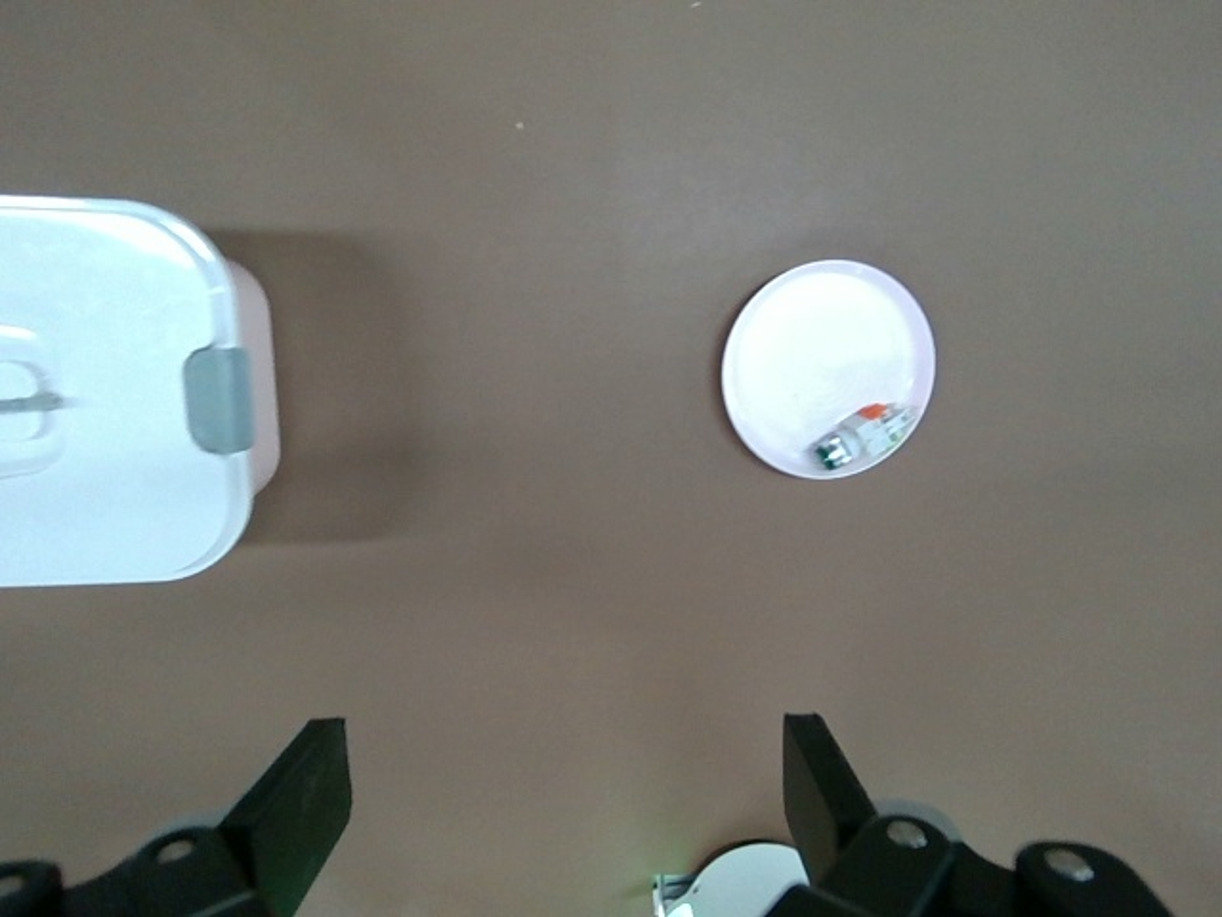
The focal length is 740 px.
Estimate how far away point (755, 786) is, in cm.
71.5
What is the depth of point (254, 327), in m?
0.53
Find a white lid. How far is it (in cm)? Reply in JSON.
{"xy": [121, 342], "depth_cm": 45.4}
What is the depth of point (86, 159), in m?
0.57
